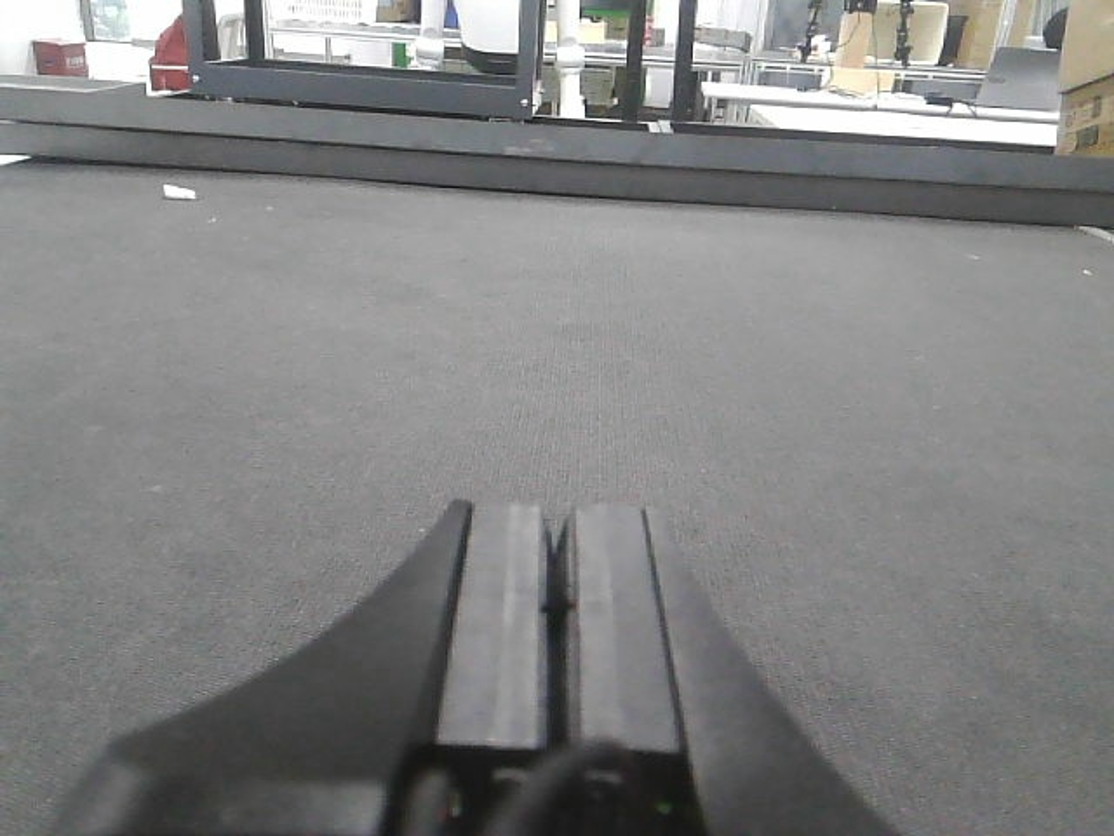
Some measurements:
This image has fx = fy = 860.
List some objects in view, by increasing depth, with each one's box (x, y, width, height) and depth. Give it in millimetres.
- cardboard box: [1060, 0, 54, 91]; 1101 mm
- cardboard box: [1057, 75, 57, 82]; 1109 mm

